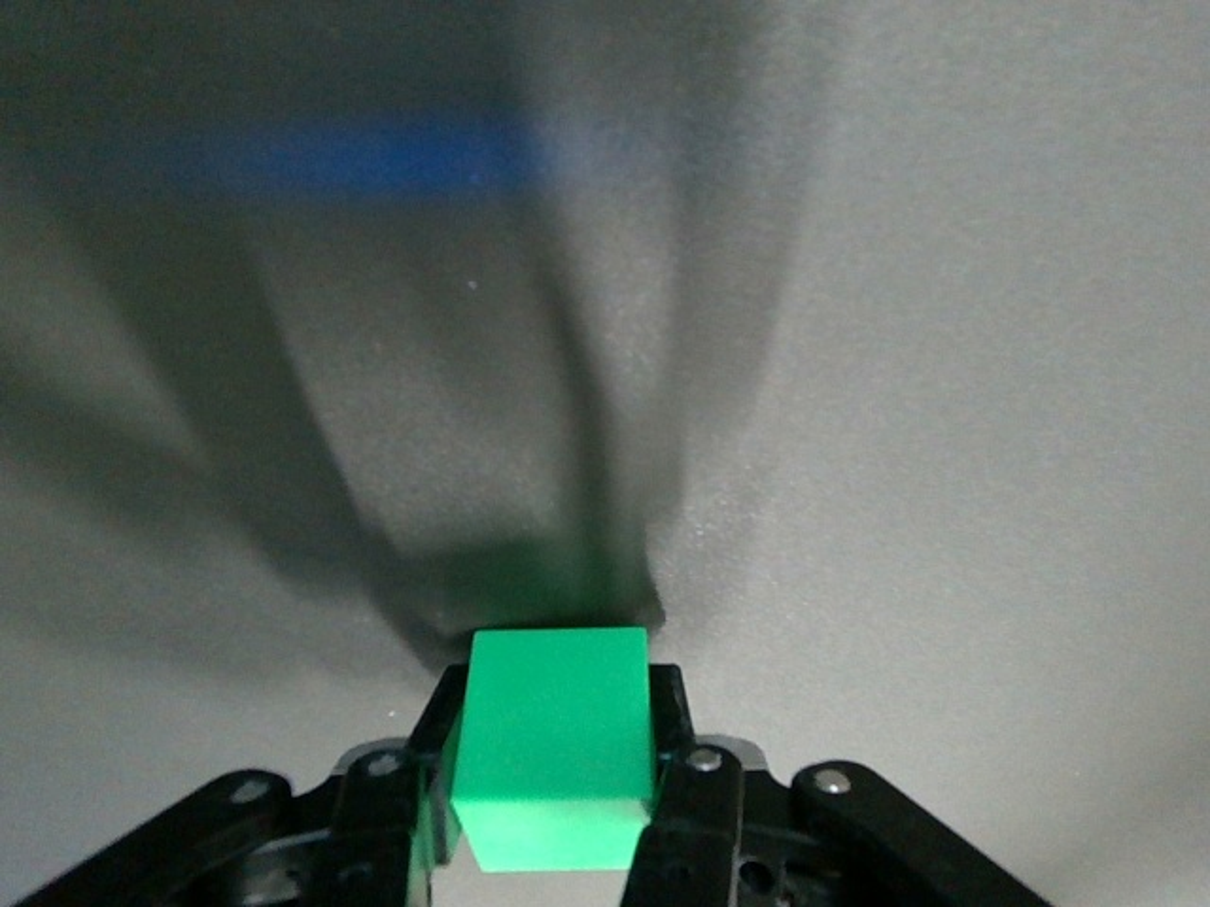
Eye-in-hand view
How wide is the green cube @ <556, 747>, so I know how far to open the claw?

approx. 3.5 cm

